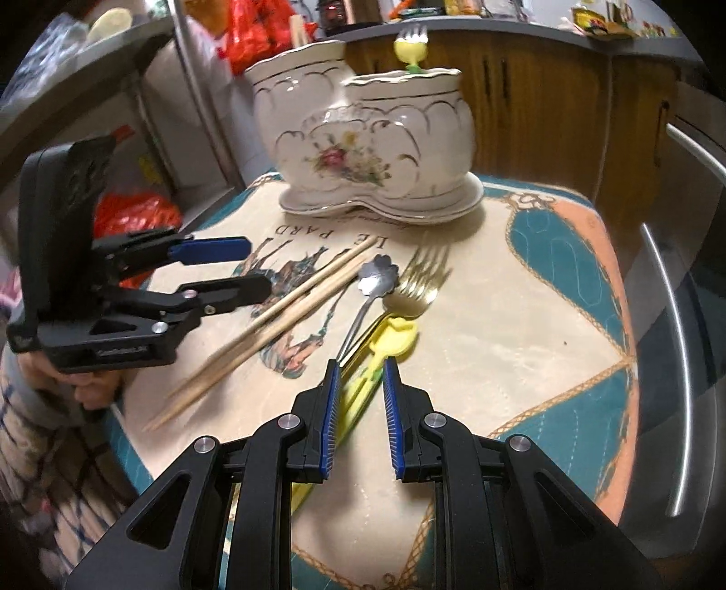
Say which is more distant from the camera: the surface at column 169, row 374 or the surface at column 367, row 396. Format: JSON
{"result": "surface at column 169, row 374"}
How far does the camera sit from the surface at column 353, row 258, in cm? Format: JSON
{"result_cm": 20.3}
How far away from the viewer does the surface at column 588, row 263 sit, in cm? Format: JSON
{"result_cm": 15.2}
